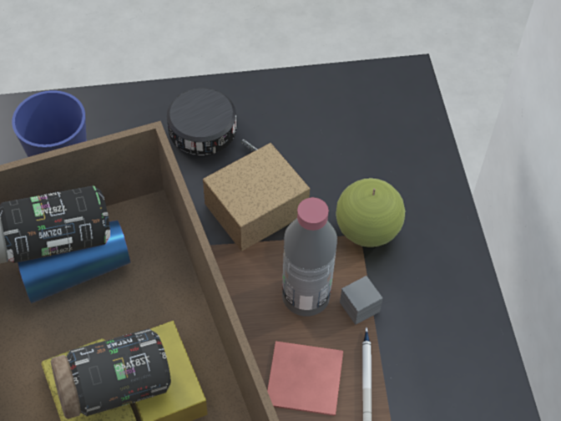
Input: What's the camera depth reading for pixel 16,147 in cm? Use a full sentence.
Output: Pixel 16,147 lies at roughly 122 centimeters from the camera.
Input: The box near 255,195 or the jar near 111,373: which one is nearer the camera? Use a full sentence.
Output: Between the box near 255,195 and the jar near 111,373, the one more in the foreground is the jar.
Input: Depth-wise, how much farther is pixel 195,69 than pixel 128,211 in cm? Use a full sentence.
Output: The camera's distance to pixel 195,69 is greater than its distance to pixel 128,211 by 133 centimeters.
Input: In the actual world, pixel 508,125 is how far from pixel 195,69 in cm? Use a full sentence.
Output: Pixel 508,125 and pixel 195,69 are 122 centimeters apart.
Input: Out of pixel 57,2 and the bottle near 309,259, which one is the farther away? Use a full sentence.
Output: Of pixel 57,2 and the bottle near 309,259, the one farther from the camera is pixel 57,2.
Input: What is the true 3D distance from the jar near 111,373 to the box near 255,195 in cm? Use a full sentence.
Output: The actual distance between the jar near 111,373 and the box near 255,195 is close to 28 centimeters.
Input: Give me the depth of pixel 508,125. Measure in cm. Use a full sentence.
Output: Looking through the camera, pixel 508,125 is about 143 centimeters away.
